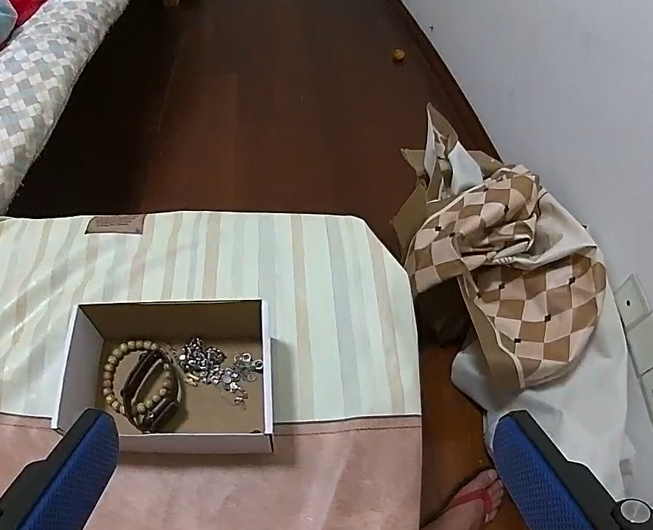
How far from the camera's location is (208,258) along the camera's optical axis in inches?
19.42

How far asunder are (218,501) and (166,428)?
0.272ft

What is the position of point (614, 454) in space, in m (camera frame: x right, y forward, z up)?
(0.489, 0.600, -0.310)

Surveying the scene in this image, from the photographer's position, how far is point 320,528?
1.115 ft

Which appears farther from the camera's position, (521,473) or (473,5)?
(473,5)

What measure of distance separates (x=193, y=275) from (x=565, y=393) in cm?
64.9

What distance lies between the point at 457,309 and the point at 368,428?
1.570 feet

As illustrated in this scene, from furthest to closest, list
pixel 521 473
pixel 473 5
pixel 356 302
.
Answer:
pixel 473 5 → pixel 356 302 → pixel 521 473

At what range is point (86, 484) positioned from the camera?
0.279 ft

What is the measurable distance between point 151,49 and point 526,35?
1.43m

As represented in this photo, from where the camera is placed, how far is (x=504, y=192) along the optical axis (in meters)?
0.78

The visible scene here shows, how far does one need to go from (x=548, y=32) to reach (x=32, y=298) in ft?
3.73

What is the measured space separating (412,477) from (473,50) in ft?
4.36

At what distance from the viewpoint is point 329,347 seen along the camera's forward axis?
1.450 ft

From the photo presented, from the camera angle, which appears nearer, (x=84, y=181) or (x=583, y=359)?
(x=583, y=359)

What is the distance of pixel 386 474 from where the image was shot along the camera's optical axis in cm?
37.3

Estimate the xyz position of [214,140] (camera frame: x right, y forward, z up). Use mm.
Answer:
(-332, 1293, 374)

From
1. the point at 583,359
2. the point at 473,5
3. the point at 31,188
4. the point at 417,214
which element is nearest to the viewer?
the point at 583,359

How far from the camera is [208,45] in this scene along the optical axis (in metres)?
1.65

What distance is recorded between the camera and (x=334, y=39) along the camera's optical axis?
1740 millimetres

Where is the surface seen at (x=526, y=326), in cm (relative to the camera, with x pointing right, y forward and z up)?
(35.7, 74.6, -10.5)

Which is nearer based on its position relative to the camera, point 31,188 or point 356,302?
point 356,302

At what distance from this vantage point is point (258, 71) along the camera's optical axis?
154.3 cm
